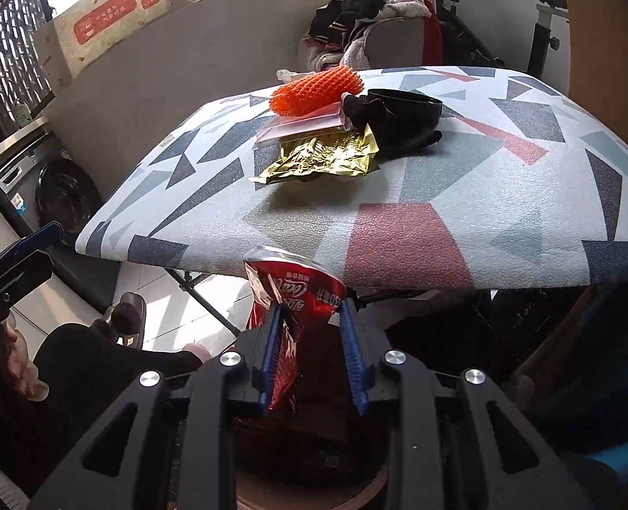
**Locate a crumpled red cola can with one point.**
[294, 299]

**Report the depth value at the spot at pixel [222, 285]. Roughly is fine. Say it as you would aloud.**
Eight hundred sixty-eight millimetres.

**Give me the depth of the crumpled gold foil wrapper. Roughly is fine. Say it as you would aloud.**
Two hundred twenty-three millimetres.

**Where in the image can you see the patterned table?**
[506, 208]

